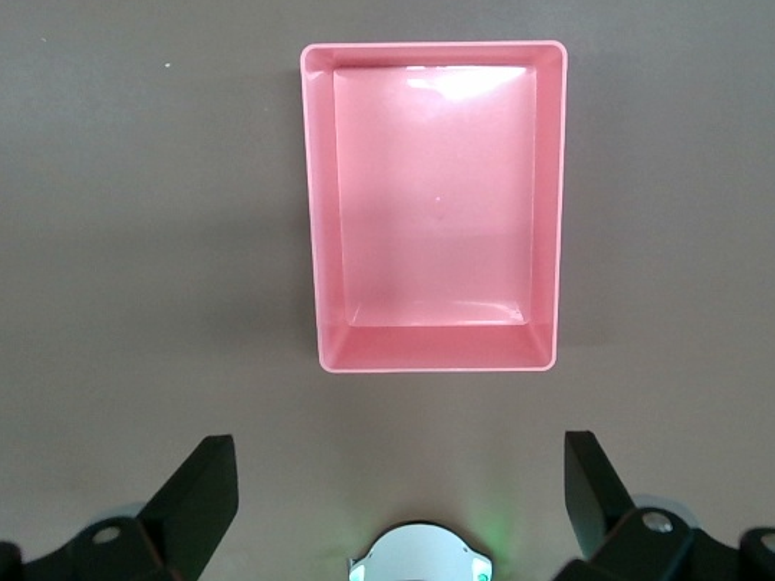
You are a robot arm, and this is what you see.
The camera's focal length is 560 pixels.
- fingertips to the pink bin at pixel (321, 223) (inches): left 4.1, up 1.1, forward 16.0
